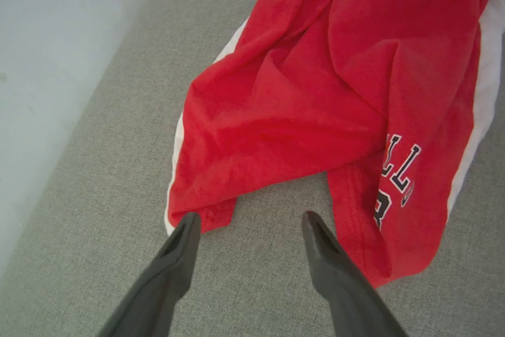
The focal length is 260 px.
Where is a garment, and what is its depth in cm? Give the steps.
Position in the image: (348, 92)
Edges: (195, 78), (474, 152)
Apparent span = sqrt((474 - 195)^2 + (152 - 78)^2) = 289 px
Actual span ≈ 21.3 cm
Distance from the camera = focal length * actual span / apparent span = 260 * 21.3 / 289 = 19.2 cm
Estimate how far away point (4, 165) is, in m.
0.313
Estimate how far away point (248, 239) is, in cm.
20.2
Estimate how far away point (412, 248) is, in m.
0.153
